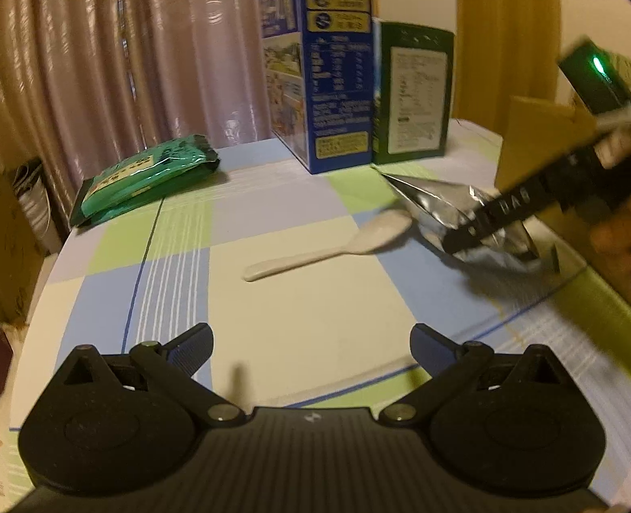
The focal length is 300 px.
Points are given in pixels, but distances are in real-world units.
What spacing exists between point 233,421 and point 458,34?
29.55 inches

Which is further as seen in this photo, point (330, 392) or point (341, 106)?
point (341, 106)

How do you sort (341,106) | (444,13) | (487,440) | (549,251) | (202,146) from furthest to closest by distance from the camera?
(444,13) → (202,146) → (341,106) → (549,251) → (487,440)

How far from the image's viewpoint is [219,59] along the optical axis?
39.64 inches

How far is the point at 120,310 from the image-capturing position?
0.718ft

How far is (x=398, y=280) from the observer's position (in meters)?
0.237

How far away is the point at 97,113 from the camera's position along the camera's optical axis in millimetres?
925

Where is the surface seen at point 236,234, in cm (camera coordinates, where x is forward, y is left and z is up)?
(29.5, 7.9, 2.2)

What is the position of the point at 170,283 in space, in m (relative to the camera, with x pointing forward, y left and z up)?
(0.243, 0.128, -0.024)

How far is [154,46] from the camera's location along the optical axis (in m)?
0.854

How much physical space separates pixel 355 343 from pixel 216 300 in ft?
0.369

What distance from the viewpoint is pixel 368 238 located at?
10.99 inches

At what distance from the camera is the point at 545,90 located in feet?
2.073

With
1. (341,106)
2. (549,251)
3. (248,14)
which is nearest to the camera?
(549,251)

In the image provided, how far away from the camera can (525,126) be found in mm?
266

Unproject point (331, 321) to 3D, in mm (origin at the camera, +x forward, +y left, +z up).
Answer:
(211, -11, -46)

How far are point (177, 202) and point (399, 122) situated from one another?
0.310 meters

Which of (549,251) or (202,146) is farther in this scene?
(202,146)

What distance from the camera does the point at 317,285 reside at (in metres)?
0.237

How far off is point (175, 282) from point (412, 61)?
0.377 m

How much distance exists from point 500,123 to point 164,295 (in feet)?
2.802

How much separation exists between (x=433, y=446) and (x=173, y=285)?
0.243m

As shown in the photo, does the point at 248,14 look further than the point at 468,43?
Yes
